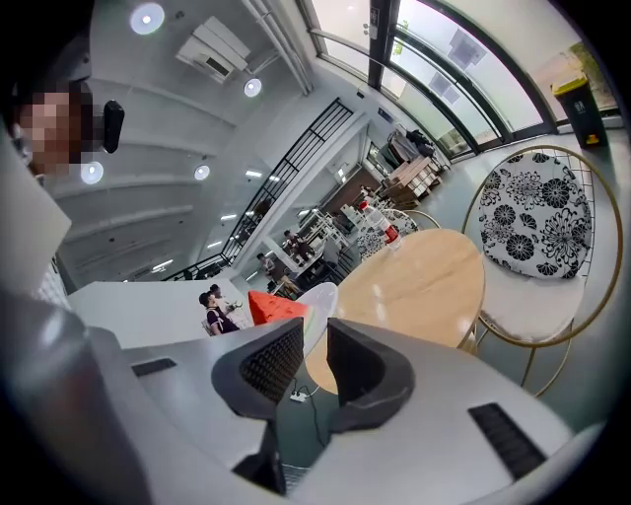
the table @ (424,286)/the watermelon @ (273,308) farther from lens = the table
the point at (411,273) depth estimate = 0.35 m
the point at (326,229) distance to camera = 4.72 m
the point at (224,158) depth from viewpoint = 3.92 m
